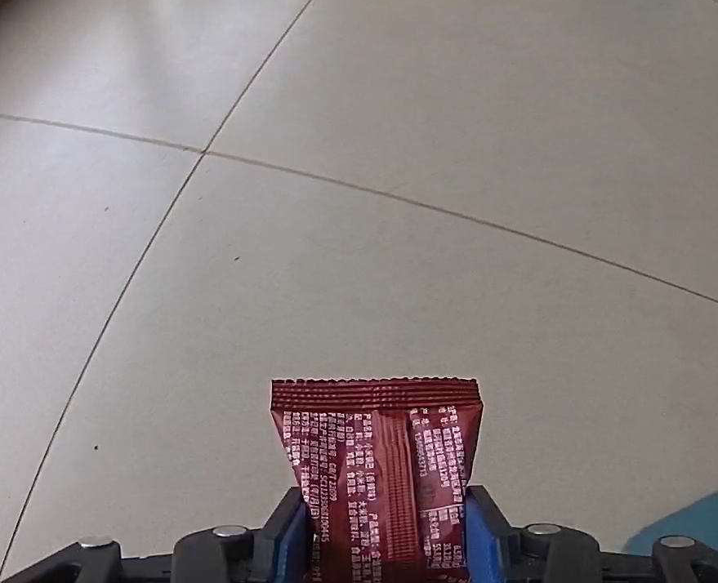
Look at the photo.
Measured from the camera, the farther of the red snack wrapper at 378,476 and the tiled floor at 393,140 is the tiled floor.
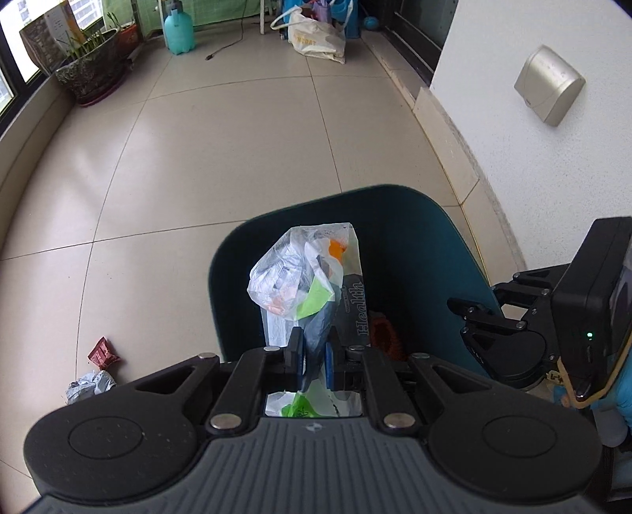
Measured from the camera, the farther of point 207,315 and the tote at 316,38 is the tote at 316,38.
